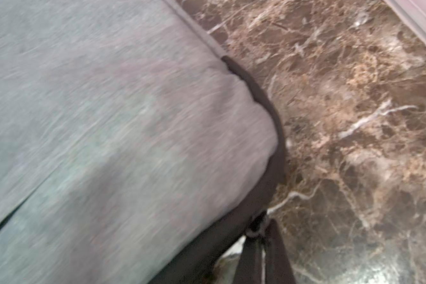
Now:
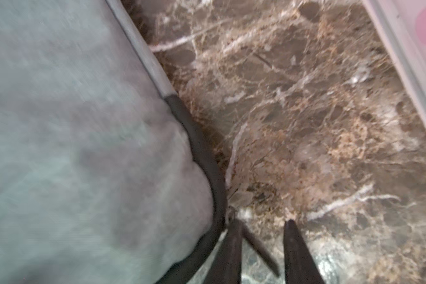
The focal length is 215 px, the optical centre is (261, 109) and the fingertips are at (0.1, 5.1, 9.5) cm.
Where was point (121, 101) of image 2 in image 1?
[189, 56]
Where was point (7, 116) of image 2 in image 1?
[107, 76]
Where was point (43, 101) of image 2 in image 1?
[131, 66]
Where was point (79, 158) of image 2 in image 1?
[161, 93]
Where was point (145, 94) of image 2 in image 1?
[206, 51]
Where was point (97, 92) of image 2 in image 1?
[169, 54]
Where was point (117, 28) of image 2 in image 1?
[179, 18]
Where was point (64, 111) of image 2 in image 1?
[147, 68]
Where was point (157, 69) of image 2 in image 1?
[212, 40]
